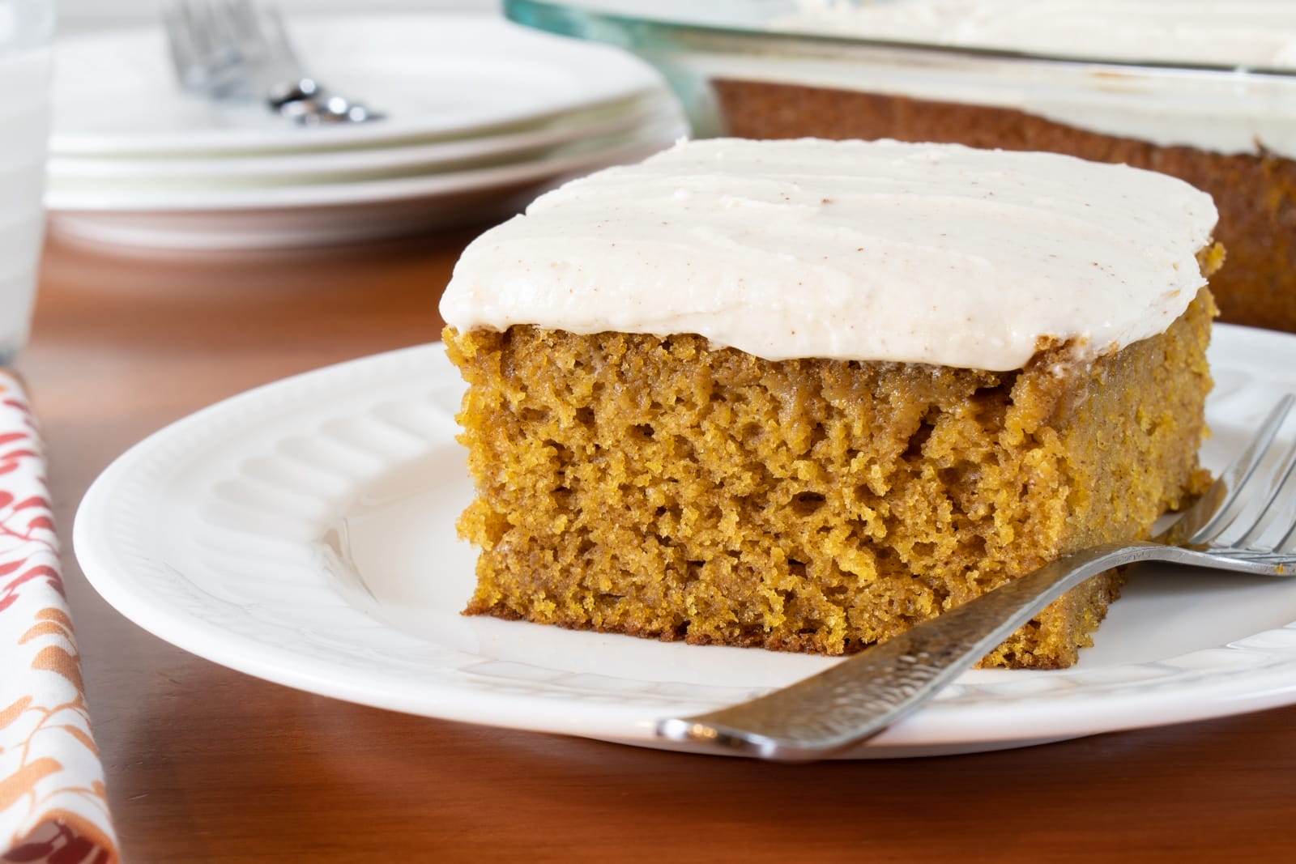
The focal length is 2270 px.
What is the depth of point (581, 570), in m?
0.350
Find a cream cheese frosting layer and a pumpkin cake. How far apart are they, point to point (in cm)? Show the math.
Cream cheese frosting layer: at (850, 253), depth ≈ 32.6 cm
Pumpkin cake: at (829, 386), depth ≈ 32.8 cm
Gap across the image ≈ 1.9 cm
Depth gap = 32.8 − 32.6 = 0.2 cm
Total distance = √(gap across the image² + depth gap²) = √(1.9² + 0.2²) = 1.9 cm
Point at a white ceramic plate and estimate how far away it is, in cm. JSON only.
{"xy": [326, 206], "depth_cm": 52.3}
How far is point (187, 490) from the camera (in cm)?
36.8
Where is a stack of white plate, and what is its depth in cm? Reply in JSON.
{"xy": [343, 175], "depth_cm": 51.5}
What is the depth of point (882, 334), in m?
0.318
